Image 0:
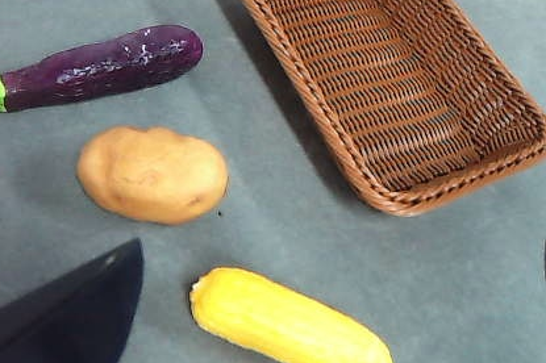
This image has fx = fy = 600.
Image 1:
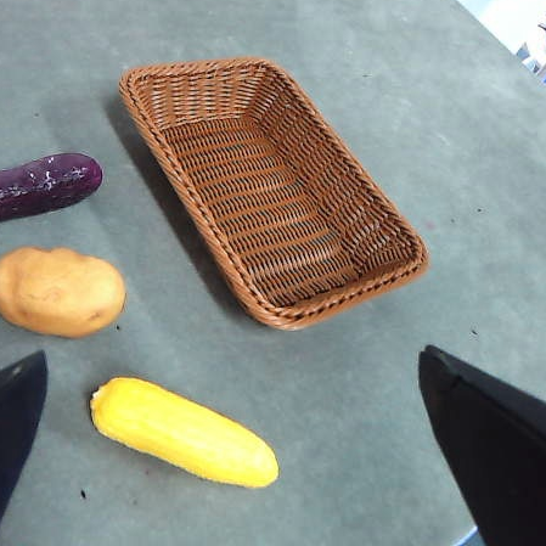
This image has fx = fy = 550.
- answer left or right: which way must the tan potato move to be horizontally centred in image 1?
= right
